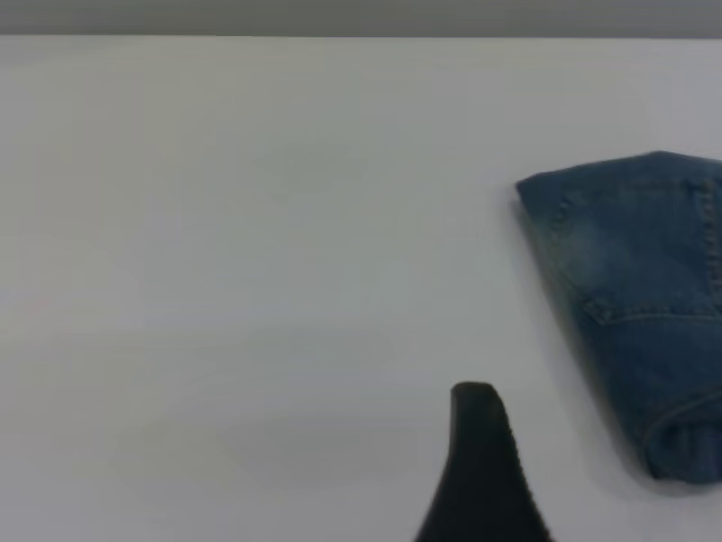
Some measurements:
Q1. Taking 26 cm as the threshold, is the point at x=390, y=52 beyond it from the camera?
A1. yes

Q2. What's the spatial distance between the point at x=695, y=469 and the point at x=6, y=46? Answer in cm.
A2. approximately 65.9 cm

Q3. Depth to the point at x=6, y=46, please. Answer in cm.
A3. approximately 64.1 cm

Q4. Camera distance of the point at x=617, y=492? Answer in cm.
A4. approximately 41.0 cm

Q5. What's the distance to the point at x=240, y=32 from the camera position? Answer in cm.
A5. approximately 71.8 cm

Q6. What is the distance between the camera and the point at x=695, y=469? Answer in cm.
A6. approximately 40.4 cm

